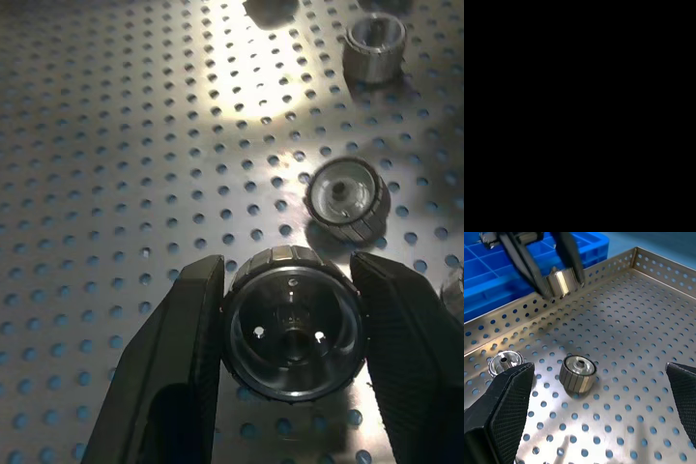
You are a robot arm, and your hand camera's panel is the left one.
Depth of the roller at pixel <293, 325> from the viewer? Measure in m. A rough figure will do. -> 0.09 m.
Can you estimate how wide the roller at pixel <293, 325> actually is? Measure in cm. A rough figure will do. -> 3 cm or so.
